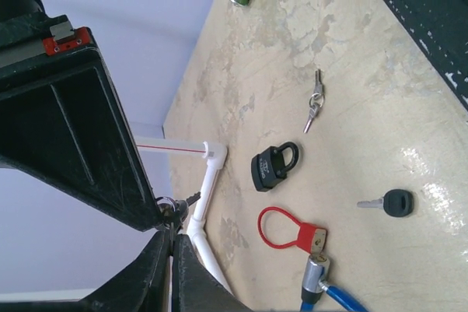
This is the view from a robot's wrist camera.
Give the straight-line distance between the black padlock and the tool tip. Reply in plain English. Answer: 35.9 cm away.
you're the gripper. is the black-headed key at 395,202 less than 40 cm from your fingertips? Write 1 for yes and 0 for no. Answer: 1
